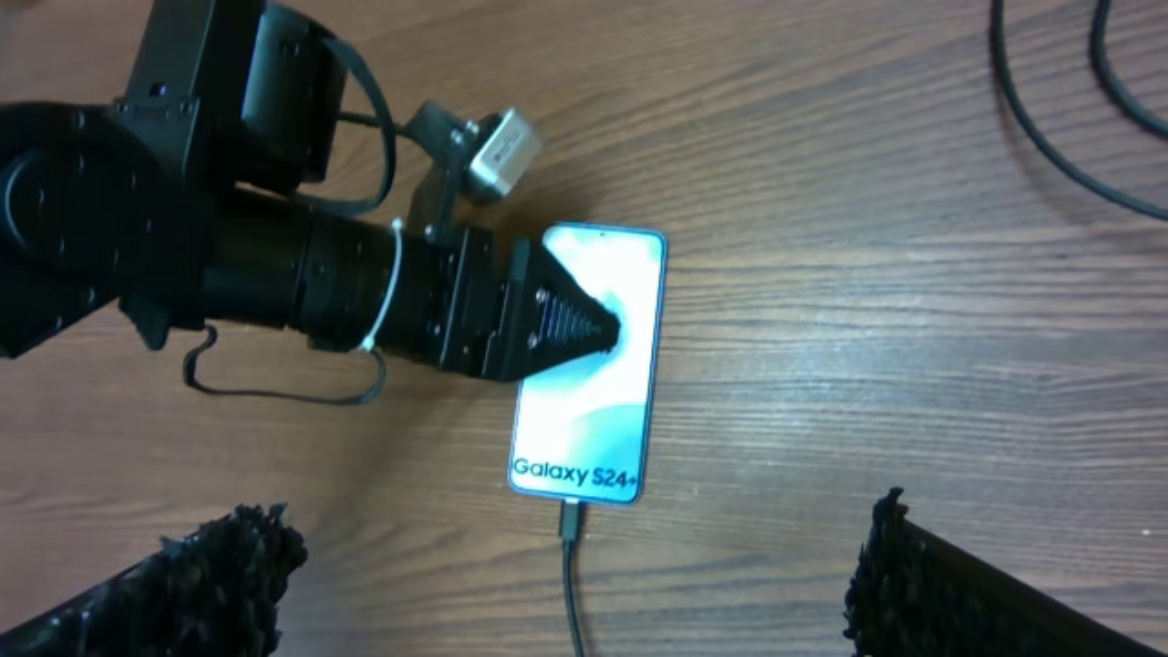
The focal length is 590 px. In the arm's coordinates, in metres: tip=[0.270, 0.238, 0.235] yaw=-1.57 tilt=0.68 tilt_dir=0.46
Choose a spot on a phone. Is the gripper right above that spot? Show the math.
Phone: at (586, 400)
Going straight down, the gripper lands at: (731, 465)
Error right in the image ~ -0.082 m
Error up in the image ~ 0.036 m
Image right, in the arm's axes = (cos(yaw), sin(yaw)) = (cos(-1.57), sin(-1.57)) = (0.001, -1.000)
Image up, in the arm's axes = (-sin(yaw), cos(yaw)) = (1.000, 0.001)
Move = error right * image right + error up * image up = -0.082 * (0.001, -1.000) + 0.036 * (1.000, 0.001) = (0.036, 0.082) m
Target = tip + move = (0.270, 0.238) + (0.036, 0.082) = (0.306, 0.320) m
Distance to move = sqrt(0.036**2 + 0.082**2) = 0.090 m
Lined up (within 0.02 m)? 0.090 >= 0.02, so no
